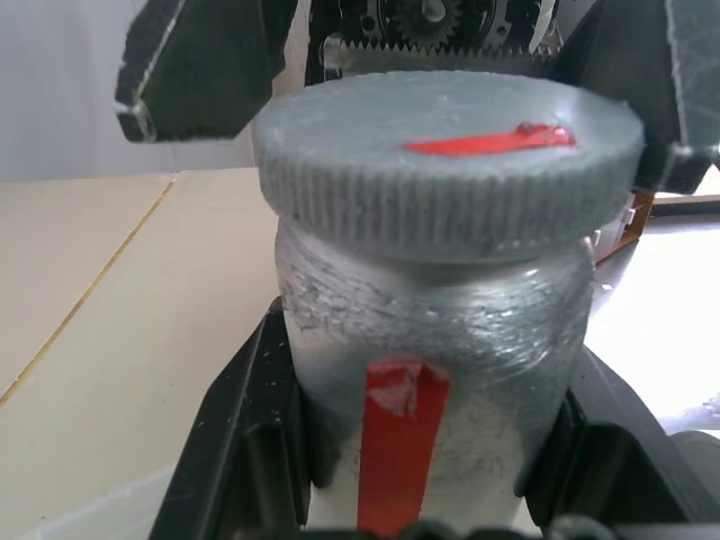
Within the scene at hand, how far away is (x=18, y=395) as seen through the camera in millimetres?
260

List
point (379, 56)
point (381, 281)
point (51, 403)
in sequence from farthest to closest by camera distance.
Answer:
point (51, 403) > point (379, 56) > point (381, 281)

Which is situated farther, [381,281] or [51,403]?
[51,403]

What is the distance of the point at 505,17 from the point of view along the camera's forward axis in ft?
0.317

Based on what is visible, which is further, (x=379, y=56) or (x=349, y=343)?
(x=379, y=56)

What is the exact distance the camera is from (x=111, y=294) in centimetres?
34.7

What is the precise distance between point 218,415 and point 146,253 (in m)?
0.385

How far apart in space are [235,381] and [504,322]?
3.9 cm

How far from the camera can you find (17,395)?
260 mm

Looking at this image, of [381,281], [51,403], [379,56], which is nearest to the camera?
[381,281]

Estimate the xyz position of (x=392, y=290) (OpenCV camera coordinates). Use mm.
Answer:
(3, 2, 52)

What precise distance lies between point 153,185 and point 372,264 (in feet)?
1.835

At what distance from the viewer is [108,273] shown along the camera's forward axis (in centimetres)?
37.4

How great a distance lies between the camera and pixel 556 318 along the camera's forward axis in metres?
0.055

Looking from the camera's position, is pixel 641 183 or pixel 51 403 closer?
pixel 641 183

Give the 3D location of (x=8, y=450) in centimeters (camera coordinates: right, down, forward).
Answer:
(-18.6, 9.4, 22.8)

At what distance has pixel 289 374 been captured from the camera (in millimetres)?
65

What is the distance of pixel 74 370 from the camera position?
275mm

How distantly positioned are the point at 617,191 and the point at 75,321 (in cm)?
36.0

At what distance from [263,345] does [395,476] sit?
0.028 m

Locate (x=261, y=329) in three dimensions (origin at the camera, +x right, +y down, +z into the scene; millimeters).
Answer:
(-17, 10, 75)

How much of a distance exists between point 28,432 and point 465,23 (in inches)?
11.30

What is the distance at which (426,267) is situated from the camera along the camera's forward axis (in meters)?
0.050
